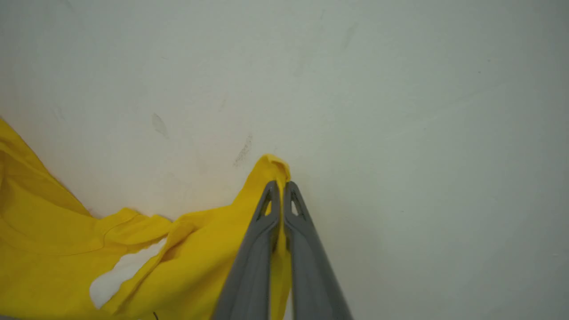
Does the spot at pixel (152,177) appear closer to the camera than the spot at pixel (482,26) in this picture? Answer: nope
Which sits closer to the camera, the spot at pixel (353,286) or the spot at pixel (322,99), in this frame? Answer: spot at pixel (322,99)
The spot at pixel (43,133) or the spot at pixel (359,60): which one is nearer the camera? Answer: spot at pixel (359,60)
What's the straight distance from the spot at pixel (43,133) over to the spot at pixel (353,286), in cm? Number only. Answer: 25.7
